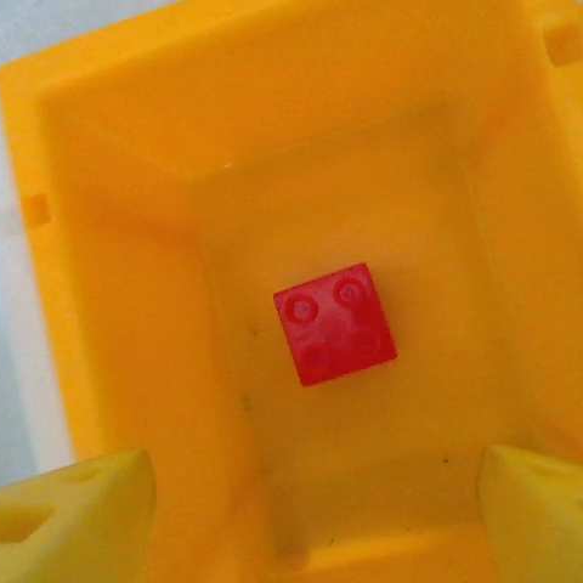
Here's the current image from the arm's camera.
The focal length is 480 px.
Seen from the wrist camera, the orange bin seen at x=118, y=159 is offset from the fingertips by 52 millimetres to the left.
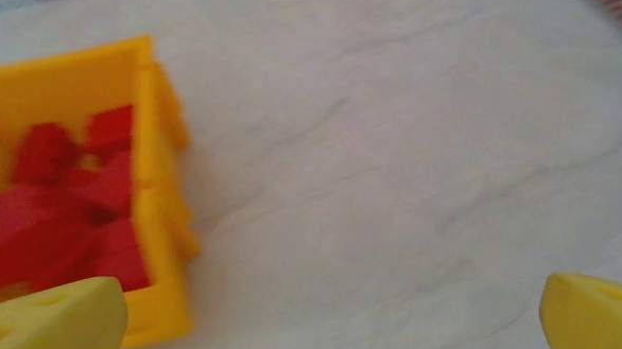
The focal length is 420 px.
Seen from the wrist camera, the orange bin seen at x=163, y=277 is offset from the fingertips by 77 millimetres to the left.
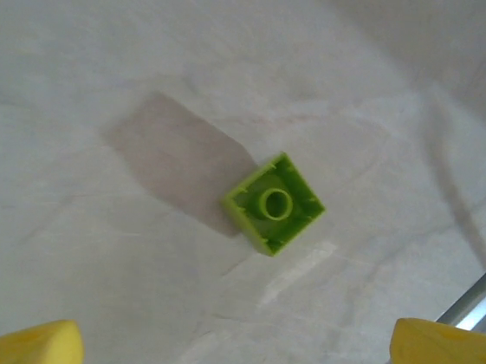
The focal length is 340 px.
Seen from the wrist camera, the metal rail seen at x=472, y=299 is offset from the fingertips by 135 millimetres to the right.
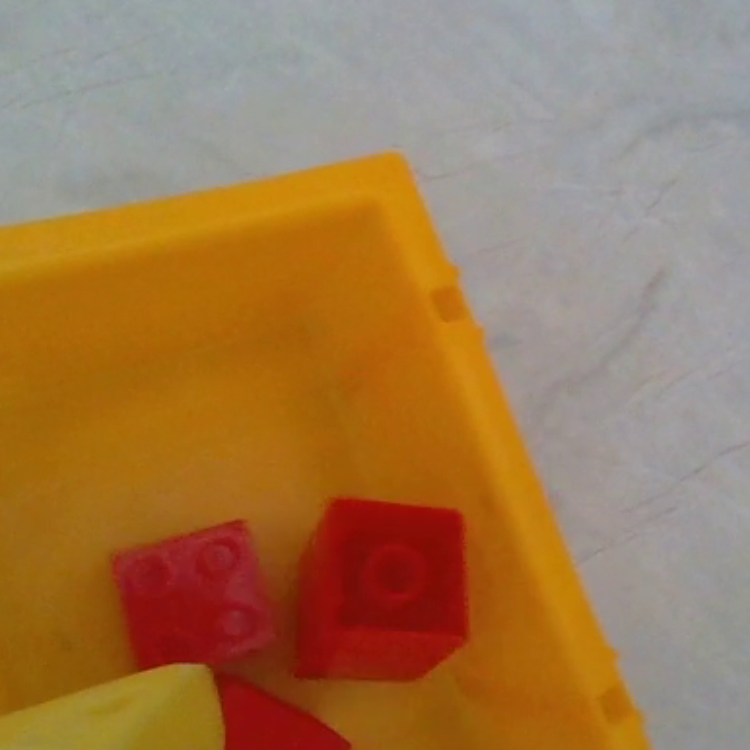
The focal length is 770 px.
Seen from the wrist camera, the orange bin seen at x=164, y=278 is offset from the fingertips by 63 millimetres to the left.
